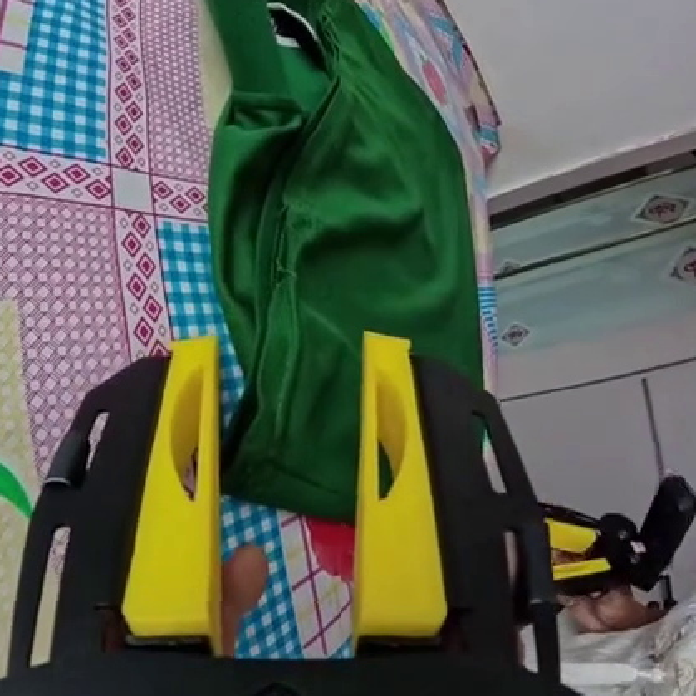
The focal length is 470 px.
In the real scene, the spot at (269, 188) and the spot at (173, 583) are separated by 229 mm, point to point.
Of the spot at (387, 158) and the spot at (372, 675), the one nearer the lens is the spot at (372, 675).
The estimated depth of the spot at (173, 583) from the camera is 65 mm.
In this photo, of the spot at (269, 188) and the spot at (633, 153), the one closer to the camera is the spot at (269, 188).
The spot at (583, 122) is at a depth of 1318 mm.
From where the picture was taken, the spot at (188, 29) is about 235 mm away.
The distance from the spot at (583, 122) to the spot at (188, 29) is 1482 mm.
